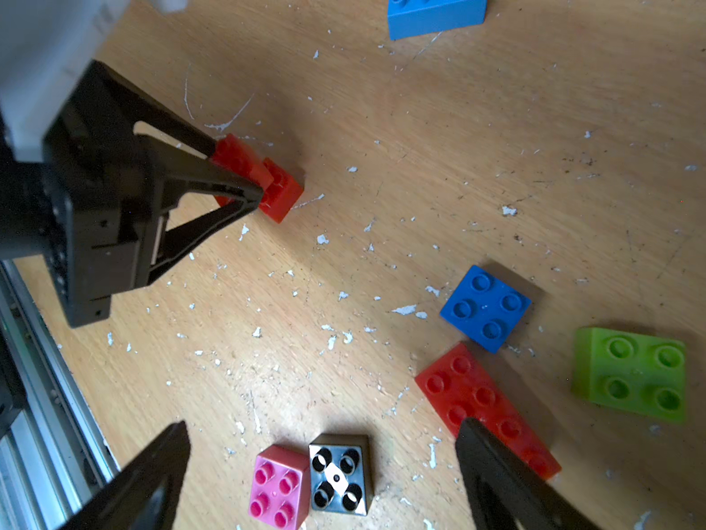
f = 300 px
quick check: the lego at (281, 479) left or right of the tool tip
left
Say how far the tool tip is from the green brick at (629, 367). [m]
~0.143 m
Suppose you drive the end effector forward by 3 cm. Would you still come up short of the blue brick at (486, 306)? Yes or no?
yes
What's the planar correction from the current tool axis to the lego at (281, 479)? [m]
0.019 m left and 0.089 m down
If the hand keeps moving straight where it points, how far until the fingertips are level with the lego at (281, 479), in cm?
~3.9 cm
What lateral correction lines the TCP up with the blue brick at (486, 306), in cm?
8.7 cm right
